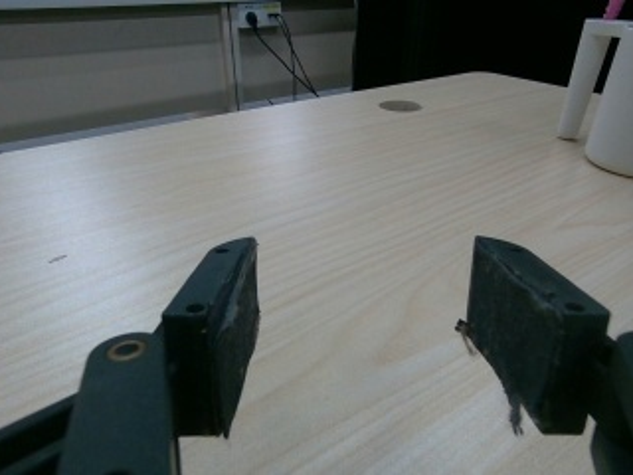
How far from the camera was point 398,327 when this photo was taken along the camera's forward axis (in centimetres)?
18.3

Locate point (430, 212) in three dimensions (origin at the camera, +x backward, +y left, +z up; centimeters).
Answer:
(-26.9, -7.2, 1.6)

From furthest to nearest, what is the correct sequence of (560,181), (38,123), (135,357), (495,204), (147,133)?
1. (38,123)
2. (147,133)
3. (560,181)
4. (495,204)
5. (135,357)

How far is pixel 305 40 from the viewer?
1670 millimetres

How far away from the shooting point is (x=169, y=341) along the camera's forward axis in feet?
0.230

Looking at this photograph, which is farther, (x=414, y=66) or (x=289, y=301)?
(x=414, y=66)

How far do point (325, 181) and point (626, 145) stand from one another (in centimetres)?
22.2

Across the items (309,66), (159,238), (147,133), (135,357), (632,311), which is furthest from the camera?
(309,66)

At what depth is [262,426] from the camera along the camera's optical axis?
0.473 ft

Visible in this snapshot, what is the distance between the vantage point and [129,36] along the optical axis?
133.7 cm

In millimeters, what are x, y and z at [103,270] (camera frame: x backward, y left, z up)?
(-219, 107, -16)

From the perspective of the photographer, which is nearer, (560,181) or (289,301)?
(289,301)

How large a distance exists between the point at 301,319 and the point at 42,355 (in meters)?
0.103

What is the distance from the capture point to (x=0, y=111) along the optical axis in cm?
124.0

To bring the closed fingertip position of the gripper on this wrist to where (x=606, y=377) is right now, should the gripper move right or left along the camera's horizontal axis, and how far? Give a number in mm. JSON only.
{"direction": "right", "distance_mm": 32}

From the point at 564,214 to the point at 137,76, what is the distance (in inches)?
56.62

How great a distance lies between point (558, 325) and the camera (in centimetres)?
6.8

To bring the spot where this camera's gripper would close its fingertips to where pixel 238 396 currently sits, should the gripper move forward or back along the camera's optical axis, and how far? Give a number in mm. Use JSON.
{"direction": "back", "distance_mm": 30}

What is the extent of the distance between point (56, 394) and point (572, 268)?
9.43 inches

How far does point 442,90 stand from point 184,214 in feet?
1.349

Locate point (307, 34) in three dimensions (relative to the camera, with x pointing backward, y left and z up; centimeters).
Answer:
(-166.2, 3.3, 78.5)

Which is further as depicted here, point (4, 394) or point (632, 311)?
point (632, 311)

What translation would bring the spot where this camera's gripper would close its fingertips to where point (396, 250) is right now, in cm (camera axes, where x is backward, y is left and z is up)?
(-12.0, -3.0, 0.1)

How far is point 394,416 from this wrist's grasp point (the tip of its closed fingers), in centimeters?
6.5

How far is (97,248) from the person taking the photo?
0.775ft

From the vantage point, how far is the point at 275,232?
0.817ft

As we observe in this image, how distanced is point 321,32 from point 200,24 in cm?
48.7
